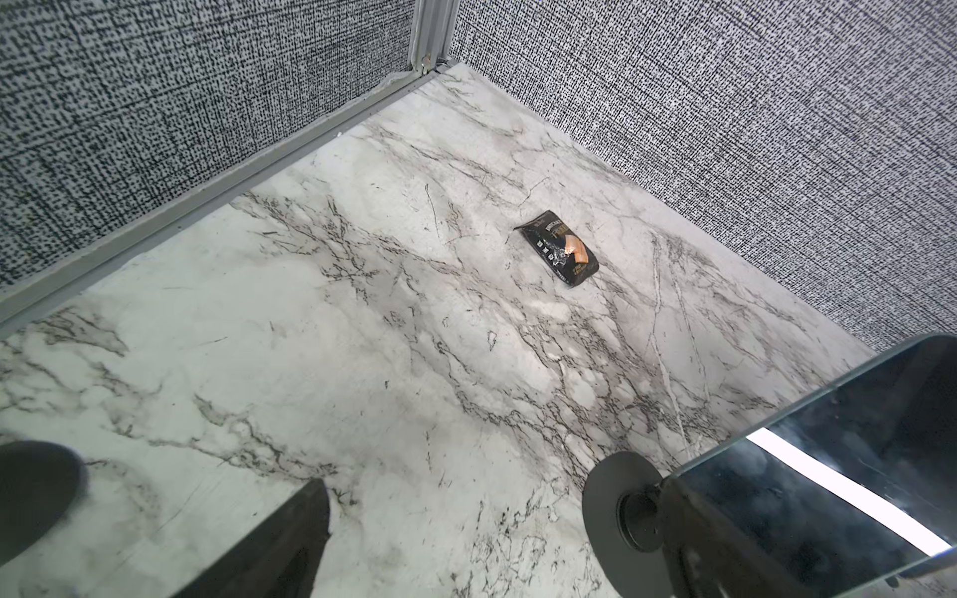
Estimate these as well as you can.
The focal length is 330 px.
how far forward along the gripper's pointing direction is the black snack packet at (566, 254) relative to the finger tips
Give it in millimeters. That'd be 230 millimeters.
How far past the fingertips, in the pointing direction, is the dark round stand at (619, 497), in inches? Roughly 3.4 inches ahead of the tips.
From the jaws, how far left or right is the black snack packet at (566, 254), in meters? That's 0.071 meters right.
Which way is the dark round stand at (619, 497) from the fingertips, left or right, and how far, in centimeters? Looks like 8.9 centimeters right.
